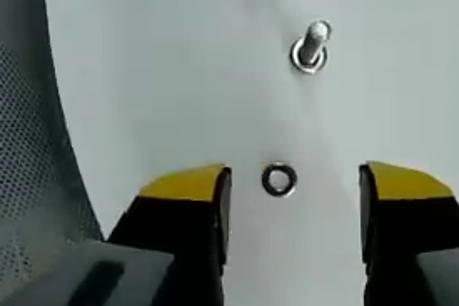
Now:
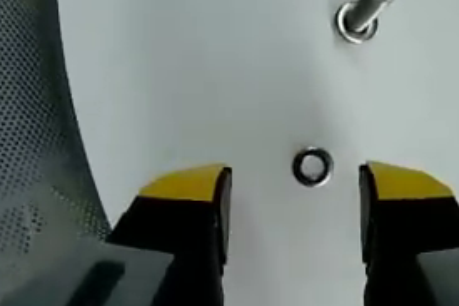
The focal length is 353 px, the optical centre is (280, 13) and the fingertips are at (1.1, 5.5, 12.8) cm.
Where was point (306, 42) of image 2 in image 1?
[265, 74]
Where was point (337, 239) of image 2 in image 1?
[322, 244]
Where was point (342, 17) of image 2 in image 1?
[297, 51]
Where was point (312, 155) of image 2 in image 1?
[278, 170]
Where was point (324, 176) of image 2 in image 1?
[289, 188]
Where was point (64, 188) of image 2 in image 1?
[56, 222]
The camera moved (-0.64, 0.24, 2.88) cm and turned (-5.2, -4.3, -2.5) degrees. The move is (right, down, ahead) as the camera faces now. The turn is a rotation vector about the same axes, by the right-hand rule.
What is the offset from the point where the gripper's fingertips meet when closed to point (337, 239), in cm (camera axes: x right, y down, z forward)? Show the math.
Same point in image 1: (322, 244)
Lens distortion: too large to triangulate
Depth by eye ≈ 14.6 cm
Right of the camera ≈ 2.8 cm
Down from the camera ≈ 11.1 cm
From the fingertips = (right, down, depth) - fingertips = (2.8, 11.1, 14.6) - (1.1, 5.5, 12.8) = (1.7, 5.6, 1.8) cm
Between the fingers? no
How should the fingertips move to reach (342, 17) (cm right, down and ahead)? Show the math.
Same point in image 1: (297, 51)
Lens distortion: too large to triangulate
Depth by eye ≈ 16.8 cm
Right of the camera = (x - centre x) * depth / focal length = (342 - 280) * 16.8 / 353 = 3.0 cm
Down from the camera = (y - centre y) * depth / focal length = (17 - 13) * 16.8 / 353 = 0.2 cm
From the fingertips = (right, down, depth) - fingertips = (3.0, 0.2, 16.8) - (1.1, 5.5, 12.8) = (1.9, -5.3, 4.0) cm
Between the fingers? no
